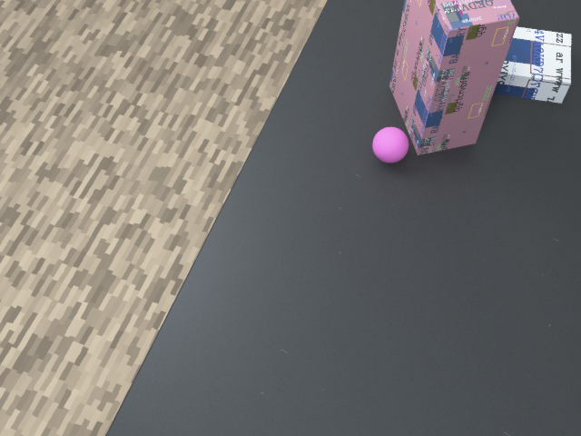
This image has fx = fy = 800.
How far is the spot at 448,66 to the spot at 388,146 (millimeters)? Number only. 130
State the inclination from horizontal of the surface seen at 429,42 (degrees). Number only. 90
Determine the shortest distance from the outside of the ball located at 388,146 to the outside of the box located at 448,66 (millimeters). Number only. 13
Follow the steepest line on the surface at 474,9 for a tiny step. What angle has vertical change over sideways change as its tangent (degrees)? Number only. 0
